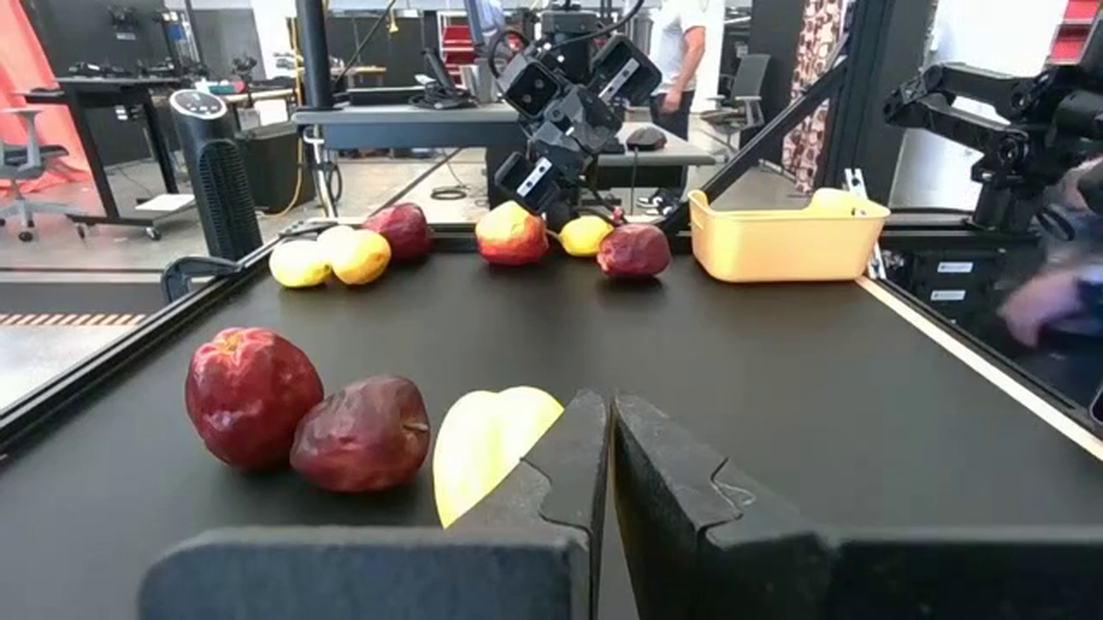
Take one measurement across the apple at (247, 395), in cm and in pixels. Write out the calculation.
Real span ≈ 7.6 cm
Opposite edges: (214, 453), (280, 338)
Apparent span = √((280 − 214)² + (453 − 338)²) = 133 px
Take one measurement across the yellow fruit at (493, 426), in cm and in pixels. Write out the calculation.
Real span ≈ 6.9 cm
Opposite edges: (435, 485), (532, 388)
Apparent span = √((532 − 435)² + (485 − 388)²) = 137 px
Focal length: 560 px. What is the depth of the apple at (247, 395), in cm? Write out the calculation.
Depth = focal length × real span ÷ apparent span = 560 × 7.6 ÷ 133 = 32.0 cm
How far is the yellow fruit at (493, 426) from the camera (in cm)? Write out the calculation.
Depth = focal length × real span ÷ apparent span = 560 × 6.9 ÷ 137 = 28.2 cm
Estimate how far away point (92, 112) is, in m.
3.845
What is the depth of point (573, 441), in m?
0.081
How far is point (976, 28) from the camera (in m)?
3.378
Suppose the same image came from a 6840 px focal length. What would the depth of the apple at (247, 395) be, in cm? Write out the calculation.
Depth = focal length × real span ÷ apparent span = 6840 × 7.6 ÷ 133 = 390.9 cm
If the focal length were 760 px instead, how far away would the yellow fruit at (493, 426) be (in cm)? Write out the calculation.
Depth = focal length × real span ÷ apparent span = 760 × 6.9 ÷ 137 = 38.3 cm
